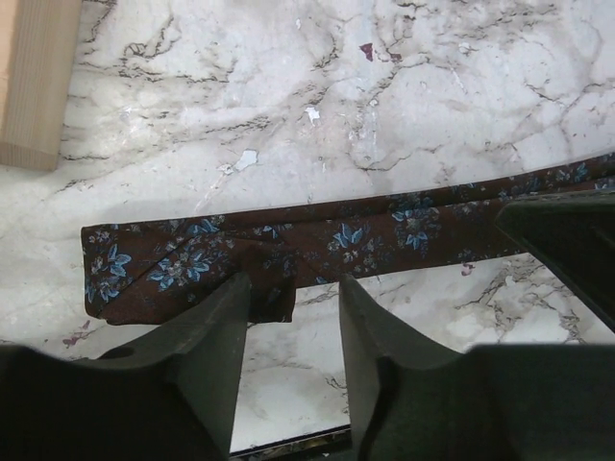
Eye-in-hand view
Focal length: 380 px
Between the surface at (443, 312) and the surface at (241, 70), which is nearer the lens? surface at (241, 70)
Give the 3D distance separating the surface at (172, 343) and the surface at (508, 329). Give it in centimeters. 23.7
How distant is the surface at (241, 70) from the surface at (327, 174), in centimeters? 6.5
